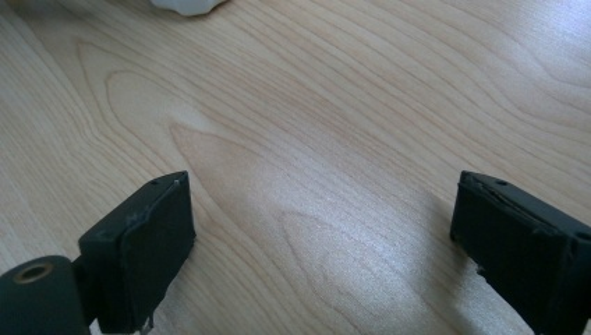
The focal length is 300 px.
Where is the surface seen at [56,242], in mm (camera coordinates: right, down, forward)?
(-80, 25, 101)

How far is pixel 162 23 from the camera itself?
145 millimetres

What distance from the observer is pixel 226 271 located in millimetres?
96

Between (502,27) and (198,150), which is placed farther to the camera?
(502,27)

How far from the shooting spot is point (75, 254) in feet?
0.325

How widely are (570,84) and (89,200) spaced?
195 mm

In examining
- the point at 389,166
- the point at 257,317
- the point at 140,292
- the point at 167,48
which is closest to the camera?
the point at 140,292

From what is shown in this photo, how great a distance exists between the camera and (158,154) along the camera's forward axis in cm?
11.5

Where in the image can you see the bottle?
(184, 4)

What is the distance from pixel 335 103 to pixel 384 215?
0.049 metres

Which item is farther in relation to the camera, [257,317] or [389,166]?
[389,166]

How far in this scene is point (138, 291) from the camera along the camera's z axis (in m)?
0.061

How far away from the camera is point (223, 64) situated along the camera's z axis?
0.437ft

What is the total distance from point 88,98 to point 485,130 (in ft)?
0.532

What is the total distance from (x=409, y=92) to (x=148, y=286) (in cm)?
11.4

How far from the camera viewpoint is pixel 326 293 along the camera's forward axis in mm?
93

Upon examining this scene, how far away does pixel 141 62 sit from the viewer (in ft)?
0.443

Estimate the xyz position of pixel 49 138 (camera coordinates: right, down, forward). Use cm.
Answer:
(-9.7, -1.1, 11.9)
